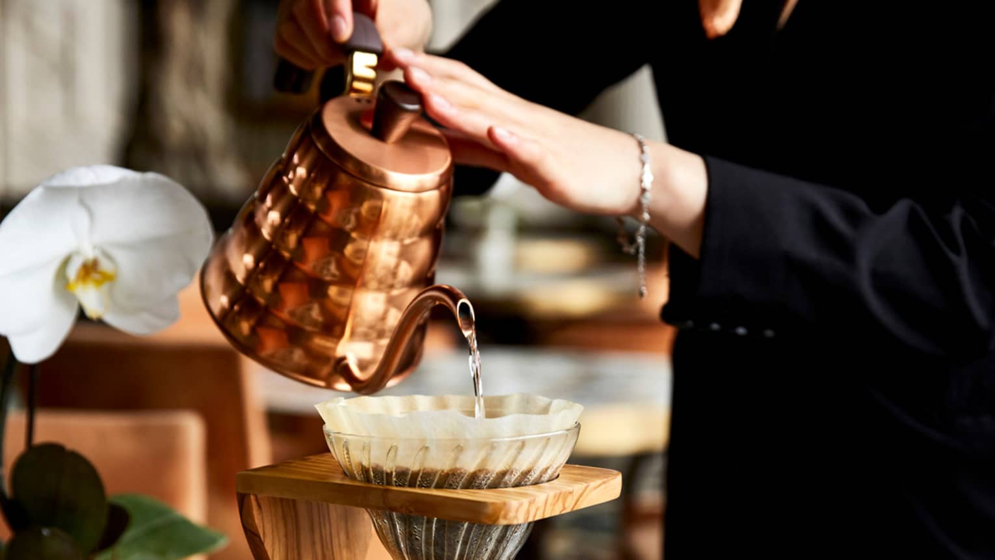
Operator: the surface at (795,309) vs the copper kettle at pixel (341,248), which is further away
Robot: the surface at (795,309)
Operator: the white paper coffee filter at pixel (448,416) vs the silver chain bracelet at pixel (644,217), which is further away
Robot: the silver chain bracelet
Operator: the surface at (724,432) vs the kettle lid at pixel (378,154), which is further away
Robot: the surface at (724,432)
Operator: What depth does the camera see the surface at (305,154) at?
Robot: 778 mm
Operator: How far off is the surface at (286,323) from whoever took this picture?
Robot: 783 mm
